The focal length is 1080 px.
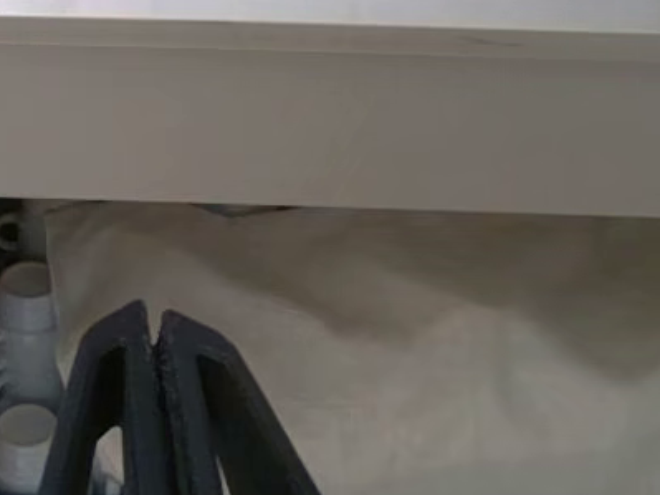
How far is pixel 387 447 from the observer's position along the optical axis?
0.840 m

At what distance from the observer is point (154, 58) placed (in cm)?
53.1

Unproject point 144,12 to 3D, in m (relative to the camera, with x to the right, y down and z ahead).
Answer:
(-0.088, -0.111, 0.523)

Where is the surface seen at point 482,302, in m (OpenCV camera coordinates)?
(0.105, 0.041, 0.836)

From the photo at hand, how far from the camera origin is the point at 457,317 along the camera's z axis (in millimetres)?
832

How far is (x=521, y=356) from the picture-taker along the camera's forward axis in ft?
2.726

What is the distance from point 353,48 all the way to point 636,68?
0.443 ft

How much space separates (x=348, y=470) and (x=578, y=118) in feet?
1.174

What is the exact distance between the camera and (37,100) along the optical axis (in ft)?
1.759

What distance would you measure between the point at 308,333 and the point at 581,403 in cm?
20.1

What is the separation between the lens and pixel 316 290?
0.854m

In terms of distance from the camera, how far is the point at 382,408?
833 mm

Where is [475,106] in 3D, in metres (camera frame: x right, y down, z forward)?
(0.066, -0.067, 0.573)

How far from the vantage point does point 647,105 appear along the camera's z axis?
1.929 feet

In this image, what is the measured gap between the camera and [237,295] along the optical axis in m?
0.839

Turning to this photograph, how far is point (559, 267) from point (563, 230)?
0.114 ft
